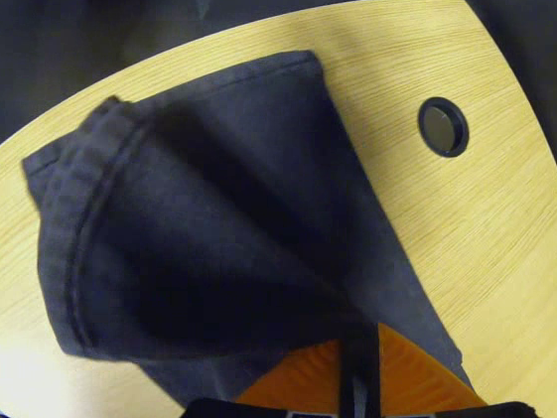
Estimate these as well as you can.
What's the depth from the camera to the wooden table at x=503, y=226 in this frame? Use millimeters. Approximately 271mm
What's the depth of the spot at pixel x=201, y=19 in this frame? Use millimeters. Approximately 557mm
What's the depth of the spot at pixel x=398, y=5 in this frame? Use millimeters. Approximately 263mm
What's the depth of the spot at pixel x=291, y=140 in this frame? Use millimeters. Approximately 227mm
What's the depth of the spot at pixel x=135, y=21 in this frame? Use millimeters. Approximately 581mm
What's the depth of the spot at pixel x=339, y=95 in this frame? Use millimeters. Approximately 243mm
